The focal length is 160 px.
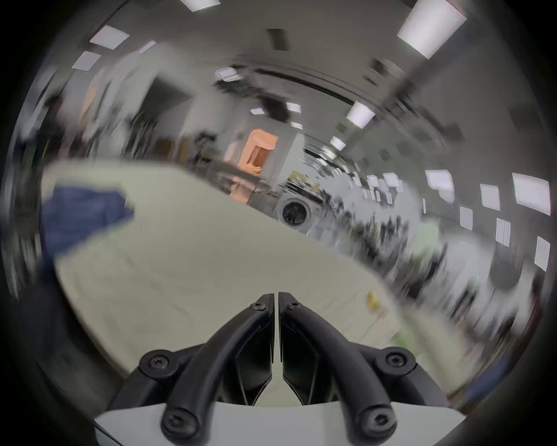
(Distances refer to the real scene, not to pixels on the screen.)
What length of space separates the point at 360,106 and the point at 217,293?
4.785 meters

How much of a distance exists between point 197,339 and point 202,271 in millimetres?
203

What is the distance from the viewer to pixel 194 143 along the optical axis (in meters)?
5.217

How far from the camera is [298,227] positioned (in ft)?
7.902

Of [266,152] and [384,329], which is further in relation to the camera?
[266,152]

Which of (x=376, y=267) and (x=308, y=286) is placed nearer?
(x=308, y=286)

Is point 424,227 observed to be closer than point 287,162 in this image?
Yes

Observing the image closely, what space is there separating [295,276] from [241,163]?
24.675 ft

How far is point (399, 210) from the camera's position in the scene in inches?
236.57

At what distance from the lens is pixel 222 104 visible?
17.570ft

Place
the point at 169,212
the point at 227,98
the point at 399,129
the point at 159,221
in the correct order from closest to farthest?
the point at 159,221
the point at 169,212
the point at 399,129
the point at 227,98

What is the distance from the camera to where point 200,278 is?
0.387 metres

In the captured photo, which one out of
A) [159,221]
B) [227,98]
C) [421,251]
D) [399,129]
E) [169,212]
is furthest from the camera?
[227,98]

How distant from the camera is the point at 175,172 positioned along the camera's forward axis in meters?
1.074

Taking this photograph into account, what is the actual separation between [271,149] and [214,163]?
5.366m

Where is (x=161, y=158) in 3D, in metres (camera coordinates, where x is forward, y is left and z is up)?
(3.847, 3.467, 1.920)

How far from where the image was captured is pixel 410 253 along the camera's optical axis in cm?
430.8

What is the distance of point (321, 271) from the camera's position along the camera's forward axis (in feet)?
2.588

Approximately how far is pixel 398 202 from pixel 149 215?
8013 mm

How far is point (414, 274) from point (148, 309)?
580.3 centimetres

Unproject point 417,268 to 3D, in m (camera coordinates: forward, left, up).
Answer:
(3.735, -4.229, -1.358)

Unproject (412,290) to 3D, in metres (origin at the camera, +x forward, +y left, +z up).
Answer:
(2.933, -3.249, -1.637)

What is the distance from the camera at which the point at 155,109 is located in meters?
4.109
